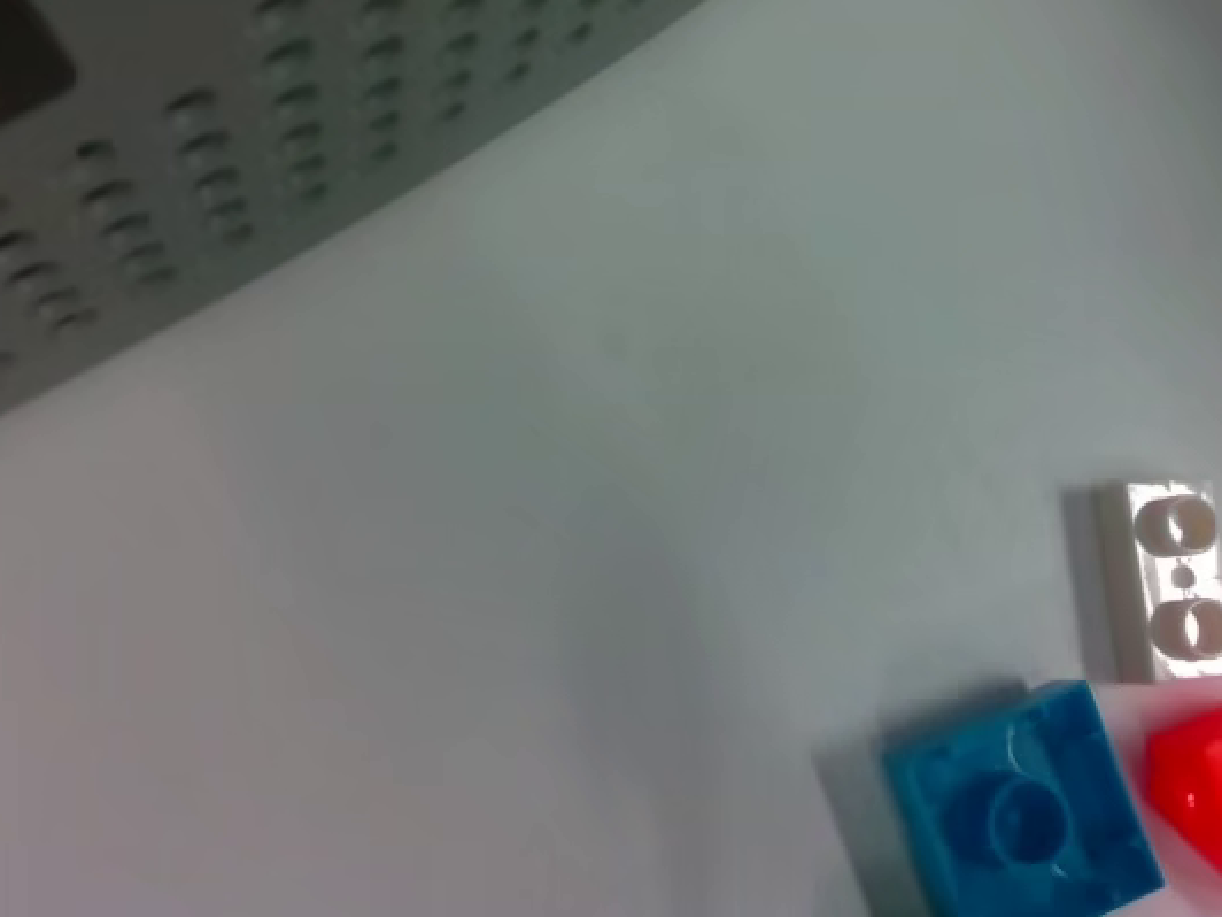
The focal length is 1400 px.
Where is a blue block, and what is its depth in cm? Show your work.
Location: (1014, 803)
Endpoints: (916, 862), (1124, 782)
Apparent span = sqrt((1124 - 916)^2 + (862 - 782)^2) = 223 px
Real span: about 3.3 cm
Distance = focal length * real span / apparent span = 1400 * 3.3 / 223 = 20.7 cm
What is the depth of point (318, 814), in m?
0.191
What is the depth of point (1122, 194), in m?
0.234
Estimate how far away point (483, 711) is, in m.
0.198
